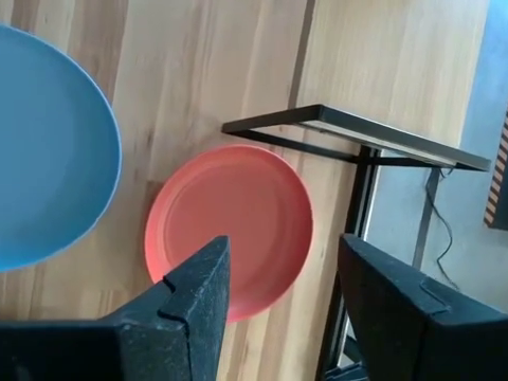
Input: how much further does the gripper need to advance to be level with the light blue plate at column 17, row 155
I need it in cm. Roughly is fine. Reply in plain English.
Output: To be level with the light blue plate at column 17, row 155, the gripper must still advance 20 cm.
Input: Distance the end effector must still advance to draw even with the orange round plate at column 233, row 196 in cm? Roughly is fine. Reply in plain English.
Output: The gripper's remaining advance to be level with the orange round plate at column 233, row 196 is 27 cm.
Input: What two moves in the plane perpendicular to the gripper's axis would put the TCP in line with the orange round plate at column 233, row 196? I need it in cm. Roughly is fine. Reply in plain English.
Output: Aligning the claw with the orange round plate at column 233, row 196 in gripper coordinates takes 4 cm left and 9 cm down.
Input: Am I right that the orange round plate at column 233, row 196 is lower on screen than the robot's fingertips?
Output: No.
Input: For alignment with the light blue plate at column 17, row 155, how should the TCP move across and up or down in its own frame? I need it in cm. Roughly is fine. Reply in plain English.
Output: The sideways and vertical offset from the gripper's axis to the light blue plate at column 17, row 155 is 22 cm left and 2 cm down.
